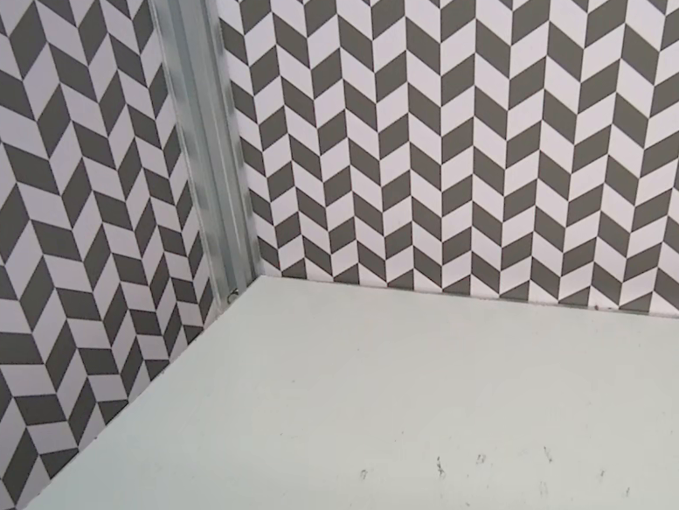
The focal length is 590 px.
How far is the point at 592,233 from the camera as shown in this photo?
1.496 ft

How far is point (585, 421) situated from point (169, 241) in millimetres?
356

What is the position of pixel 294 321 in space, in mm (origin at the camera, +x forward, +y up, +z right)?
(465, -51, -30)

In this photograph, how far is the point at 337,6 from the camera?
0.45 metres

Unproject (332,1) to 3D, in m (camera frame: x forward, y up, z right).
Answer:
(0.451, 0.171, 0.000)

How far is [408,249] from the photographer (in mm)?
513

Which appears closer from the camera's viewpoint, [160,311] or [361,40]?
[361,40]

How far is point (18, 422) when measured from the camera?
389 mm

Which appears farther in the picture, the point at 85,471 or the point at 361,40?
the point at 361,40

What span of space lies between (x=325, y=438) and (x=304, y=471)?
2.6cm

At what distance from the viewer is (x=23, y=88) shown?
14.90 inches

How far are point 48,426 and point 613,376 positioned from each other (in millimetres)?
380

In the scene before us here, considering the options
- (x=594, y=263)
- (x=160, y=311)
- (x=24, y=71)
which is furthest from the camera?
(x=160, y=311)

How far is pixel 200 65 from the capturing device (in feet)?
1.61

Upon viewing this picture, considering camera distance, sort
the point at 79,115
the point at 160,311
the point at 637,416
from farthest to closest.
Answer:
the point at 160,311 > the point at 79,115 > the point at 637,416

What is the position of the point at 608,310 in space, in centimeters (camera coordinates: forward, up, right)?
(47.6, -4.5, 23.4)

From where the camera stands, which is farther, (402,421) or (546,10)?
(546,10)

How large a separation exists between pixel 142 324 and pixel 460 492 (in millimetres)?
297

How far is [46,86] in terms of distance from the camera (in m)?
0.40

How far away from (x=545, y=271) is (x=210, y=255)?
11.99 inches

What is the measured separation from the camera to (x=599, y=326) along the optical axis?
0.43 meters

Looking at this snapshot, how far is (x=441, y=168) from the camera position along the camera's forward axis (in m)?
0.47

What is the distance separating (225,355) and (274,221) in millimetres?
151
